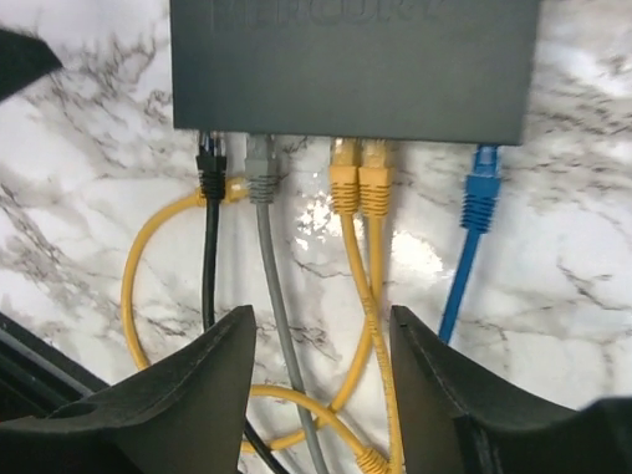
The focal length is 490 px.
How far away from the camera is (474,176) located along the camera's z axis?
7.35 inches

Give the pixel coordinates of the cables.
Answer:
[373, 324]

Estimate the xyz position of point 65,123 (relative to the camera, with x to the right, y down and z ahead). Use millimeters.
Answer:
(-155, -70, 311)

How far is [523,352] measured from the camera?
0.681 feet

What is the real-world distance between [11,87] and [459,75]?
17.0 cm

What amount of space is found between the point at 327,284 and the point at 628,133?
0.145 metres

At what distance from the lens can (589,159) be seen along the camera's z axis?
7.19 inches

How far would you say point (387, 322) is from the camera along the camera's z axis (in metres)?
0.236

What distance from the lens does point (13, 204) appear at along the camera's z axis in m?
0.352

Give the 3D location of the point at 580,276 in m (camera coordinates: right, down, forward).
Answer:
(0.107, 0.016, 0.191)

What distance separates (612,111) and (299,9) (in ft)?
0.416

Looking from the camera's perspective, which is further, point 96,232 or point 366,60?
point 96,232

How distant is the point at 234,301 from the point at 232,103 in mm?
111

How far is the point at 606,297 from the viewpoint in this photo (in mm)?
188

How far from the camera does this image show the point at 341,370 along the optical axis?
25.3cm

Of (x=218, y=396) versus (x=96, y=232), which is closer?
(x=218, y=396)

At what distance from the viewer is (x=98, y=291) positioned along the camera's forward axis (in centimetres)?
32.8

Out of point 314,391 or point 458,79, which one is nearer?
point 458,79
